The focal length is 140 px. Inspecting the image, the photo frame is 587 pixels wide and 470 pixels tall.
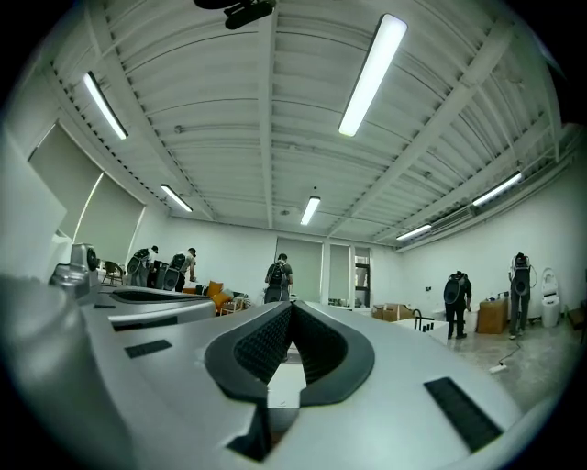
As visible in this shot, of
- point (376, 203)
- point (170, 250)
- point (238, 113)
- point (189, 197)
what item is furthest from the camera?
point (170, 250)

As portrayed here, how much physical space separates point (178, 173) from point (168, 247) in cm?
289.0

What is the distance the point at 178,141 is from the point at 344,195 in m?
3.117

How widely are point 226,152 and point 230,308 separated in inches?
117.51

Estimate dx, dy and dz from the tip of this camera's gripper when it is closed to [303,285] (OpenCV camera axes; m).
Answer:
(0.293, 1.538, 3.981)

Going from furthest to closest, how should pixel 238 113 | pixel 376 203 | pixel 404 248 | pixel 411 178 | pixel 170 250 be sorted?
pixel 404 248 → pixel 170 250 → pixel 376 203 → pixel 411 178 → pixel 238 113

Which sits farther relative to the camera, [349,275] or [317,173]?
[349,275]

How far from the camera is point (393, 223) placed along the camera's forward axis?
342.0 centimetres

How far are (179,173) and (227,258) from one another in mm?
2607

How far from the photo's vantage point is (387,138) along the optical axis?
136.2cm

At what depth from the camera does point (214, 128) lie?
56.35 inches

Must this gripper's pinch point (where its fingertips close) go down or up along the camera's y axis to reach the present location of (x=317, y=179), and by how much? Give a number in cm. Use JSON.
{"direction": "up", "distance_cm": 101.2}

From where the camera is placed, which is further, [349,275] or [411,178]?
[349,275]

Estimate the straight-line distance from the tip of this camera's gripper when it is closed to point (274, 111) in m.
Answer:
1.869

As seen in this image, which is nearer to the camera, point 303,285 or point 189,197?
point 189,197

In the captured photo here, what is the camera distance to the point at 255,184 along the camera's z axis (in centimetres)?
259.9

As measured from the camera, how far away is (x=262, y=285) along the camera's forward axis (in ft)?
12.519

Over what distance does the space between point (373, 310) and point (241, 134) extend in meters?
5.559

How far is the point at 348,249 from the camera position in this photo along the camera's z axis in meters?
4.692

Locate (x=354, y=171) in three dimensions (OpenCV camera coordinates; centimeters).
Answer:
(97.7, -101.1, 201.7)

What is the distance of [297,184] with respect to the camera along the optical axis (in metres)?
2.530

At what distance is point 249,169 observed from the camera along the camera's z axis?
2223 mm

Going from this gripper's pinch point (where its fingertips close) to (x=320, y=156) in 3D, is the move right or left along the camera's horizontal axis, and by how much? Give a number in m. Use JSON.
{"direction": "right", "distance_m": 0.394}

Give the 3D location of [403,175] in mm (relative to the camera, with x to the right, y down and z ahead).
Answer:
(1831, -976, 1868)

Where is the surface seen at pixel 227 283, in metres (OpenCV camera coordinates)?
(-1.908, 1.426, 3.677)

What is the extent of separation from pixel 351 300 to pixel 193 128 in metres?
5.623

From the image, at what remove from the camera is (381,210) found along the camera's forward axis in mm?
2945
